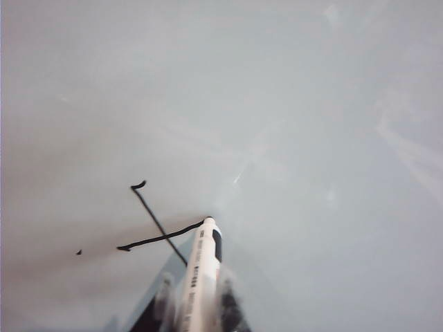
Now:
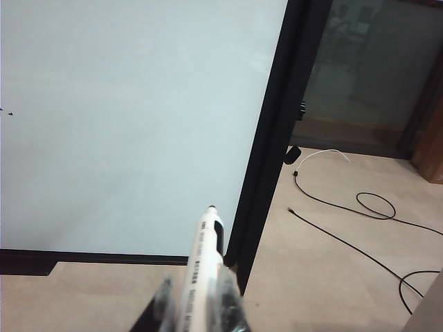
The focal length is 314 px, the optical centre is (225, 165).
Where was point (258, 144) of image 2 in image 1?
out of view
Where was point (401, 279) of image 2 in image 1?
out of view
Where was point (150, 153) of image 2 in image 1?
out of view
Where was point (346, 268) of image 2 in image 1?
out of view
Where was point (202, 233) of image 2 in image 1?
moved
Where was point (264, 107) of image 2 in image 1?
out of view
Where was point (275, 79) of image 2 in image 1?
out of view
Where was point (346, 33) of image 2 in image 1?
out of view
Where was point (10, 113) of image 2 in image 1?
hidden
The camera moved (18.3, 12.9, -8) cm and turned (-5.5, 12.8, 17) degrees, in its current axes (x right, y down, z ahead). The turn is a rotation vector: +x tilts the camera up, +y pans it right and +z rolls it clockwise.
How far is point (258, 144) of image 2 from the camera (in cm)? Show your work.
In image 1: out of view, so can't triangulate
Depth ~ 34.7 cm
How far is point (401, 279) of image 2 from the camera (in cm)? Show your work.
In image 1: out of view, so can't triangulate
Depth ~ 139.5 cm
